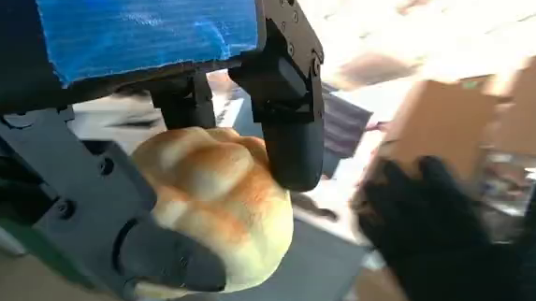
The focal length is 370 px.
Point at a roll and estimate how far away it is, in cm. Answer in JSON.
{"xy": [210, 209], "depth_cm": 11.0}
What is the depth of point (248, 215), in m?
0.115
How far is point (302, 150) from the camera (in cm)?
12.4
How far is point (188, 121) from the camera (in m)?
0.163
